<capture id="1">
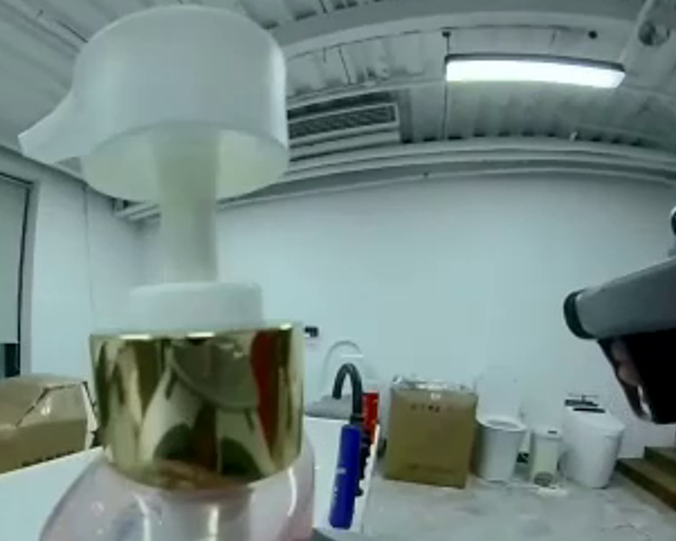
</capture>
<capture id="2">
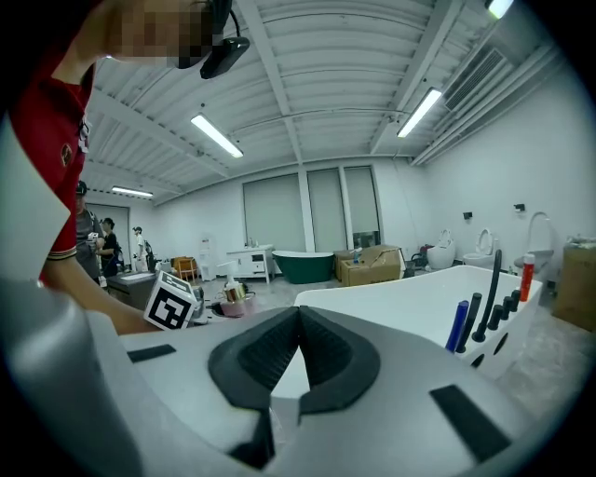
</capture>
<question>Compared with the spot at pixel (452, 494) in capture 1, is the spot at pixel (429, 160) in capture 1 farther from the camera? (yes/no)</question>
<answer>Yes</answer>
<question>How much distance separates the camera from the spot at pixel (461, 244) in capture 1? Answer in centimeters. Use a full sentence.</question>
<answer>The spot at pixel (461, 244) in capture 1 appears at a camera distance of 354 centimetres.</answer>
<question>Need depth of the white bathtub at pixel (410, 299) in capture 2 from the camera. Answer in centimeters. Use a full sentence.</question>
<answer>Judging by eye, the white bathtub at pixel (410, 299) in capture 2 is 81 centimetres from the camera.</answer>
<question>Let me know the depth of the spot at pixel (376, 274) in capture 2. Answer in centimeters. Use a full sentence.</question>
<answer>In camera coordinates, the spot at pixel (376, 274) in capture 2 has a depth of 181 centimetres.</answer>
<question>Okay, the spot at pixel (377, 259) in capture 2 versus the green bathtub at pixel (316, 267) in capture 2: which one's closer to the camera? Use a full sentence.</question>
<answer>Comparing the spot at pixel (377, 259) in capture 2 and the green bathtub at pixel (316, 267) in capture 2, the smaller distance from the camera belongs to the spot at pixel (377, 259) in capture 2.</answer>
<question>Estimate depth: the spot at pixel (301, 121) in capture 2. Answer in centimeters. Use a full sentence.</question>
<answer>The range from the camera to the spot at pixel (301, 121) in capture 2 is 214 centimetres.</answer>
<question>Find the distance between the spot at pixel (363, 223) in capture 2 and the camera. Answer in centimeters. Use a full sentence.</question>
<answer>The estimated depth of the spot at pixel (363, 223) in capture 2 from the camera is 345 centimetres.</answer>
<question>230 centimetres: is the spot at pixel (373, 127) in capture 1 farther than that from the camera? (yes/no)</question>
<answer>Yes</answer>
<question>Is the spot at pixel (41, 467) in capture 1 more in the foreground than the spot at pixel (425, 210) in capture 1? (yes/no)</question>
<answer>Yes</answer>
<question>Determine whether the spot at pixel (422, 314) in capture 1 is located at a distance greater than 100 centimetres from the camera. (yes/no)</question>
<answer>Yes</answer>
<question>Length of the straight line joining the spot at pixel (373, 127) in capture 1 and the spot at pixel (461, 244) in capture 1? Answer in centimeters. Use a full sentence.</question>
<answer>The segment joining the spot at pixel (373, 127) in capture 1 and the spot at pixel (461, 244) in capture 1 has a length of 134 centimetres.</answer>
